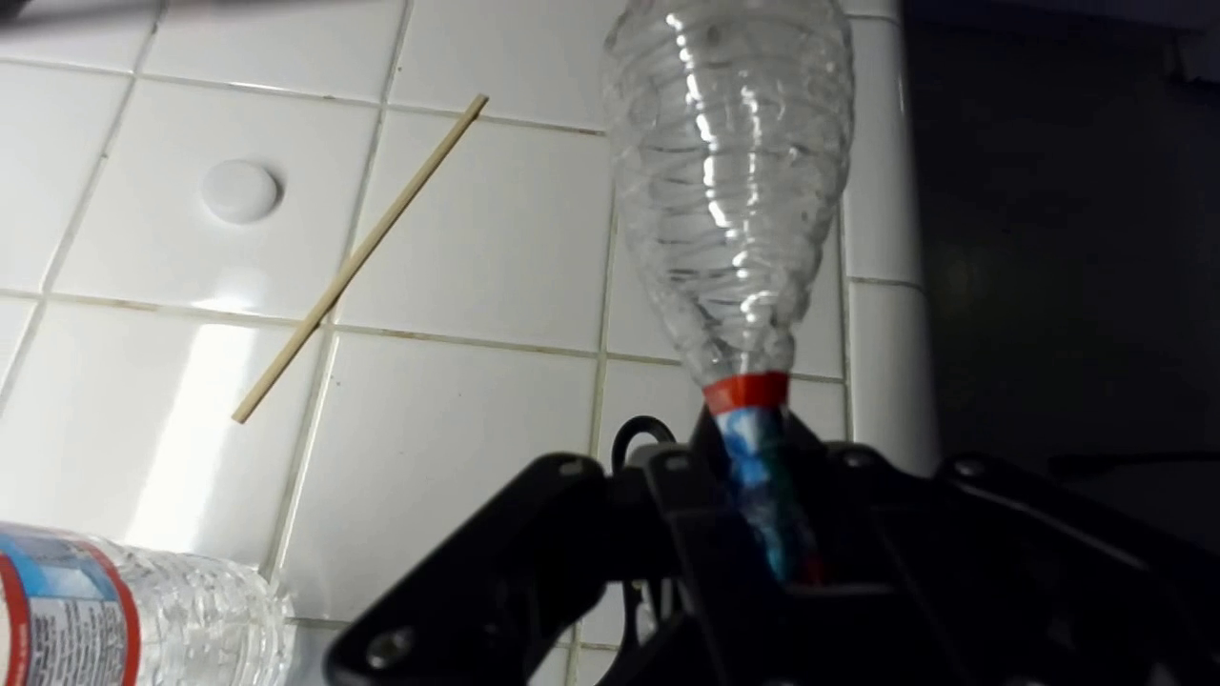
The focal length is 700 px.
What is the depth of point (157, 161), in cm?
31.8
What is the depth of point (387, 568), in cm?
26.0
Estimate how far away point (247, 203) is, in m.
0.311
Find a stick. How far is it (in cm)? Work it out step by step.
Location: (356, 258)
Endpoints: (235, 421), (482, 95)
Span in the image = sqrt((482 - 235)^2 + (421 - 95)^2) = 409 px
Physical span ≈ 18.6 cm
Depth = focal length * physical span / span in the image = 700 * 18.6 / 409 = 31.8 cm
